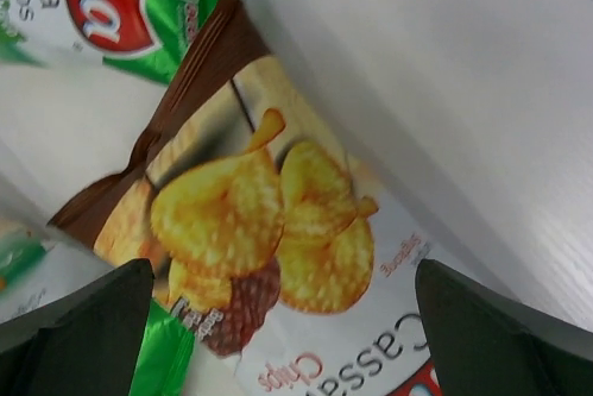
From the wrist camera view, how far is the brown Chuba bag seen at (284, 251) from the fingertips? Approx. 7 centimeters.
